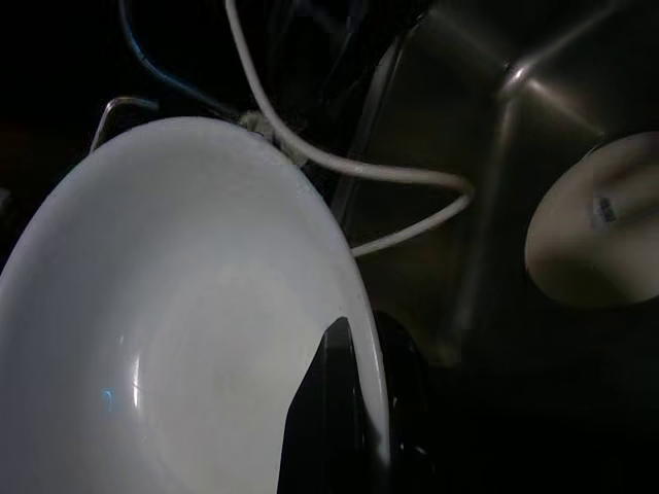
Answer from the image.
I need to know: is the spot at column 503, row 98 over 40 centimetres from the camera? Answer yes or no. yes
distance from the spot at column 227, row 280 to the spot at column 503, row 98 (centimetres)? roughly 51.0 centimetres
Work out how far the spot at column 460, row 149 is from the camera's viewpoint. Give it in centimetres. roughly 51.1 centimetres
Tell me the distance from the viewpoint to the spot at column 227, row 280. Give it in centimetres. roughly 13.9 centimetres
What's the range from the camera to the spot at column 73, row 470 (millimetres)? roughly 138 millimetres
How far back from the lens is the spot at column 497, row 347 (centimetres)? roughly 43.4 centimetres
